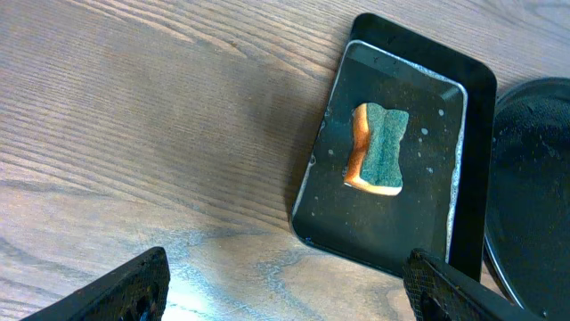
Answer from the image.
The width across the green-and-orange sponge works out to 4.7 cm.
The depth of the smaller rectangular black tray is 33.9 cm.
Tip to tip, the green-and-orange sponge measures about 9.1 cm.
The distance between the camera and the green-and-orange sponge comes out to 29.3 cm.
